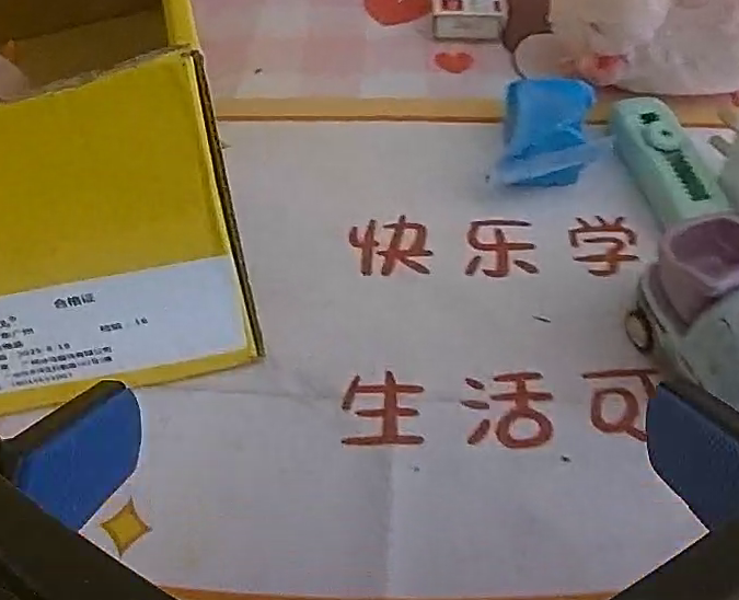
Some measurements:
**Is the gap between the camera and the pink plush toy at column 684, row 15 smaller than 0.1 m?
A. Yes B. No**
B. No

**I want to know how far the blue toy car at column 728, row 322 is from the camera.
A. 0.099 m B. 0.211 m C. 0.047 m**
B. 0.211 m

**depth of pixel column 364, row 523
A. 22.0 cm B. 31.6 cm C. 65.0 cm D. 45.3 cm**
A. 22.0 cm

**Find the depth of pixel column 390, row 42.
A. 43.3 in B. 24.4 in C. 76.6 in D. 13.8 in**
D. 13.8 in

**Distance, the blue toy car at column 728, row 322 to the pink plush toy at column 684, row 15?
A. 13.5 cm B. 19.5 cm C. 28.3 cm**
A. 13.5 cm

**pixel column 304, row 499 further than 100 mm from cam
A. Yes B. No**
A. Yes

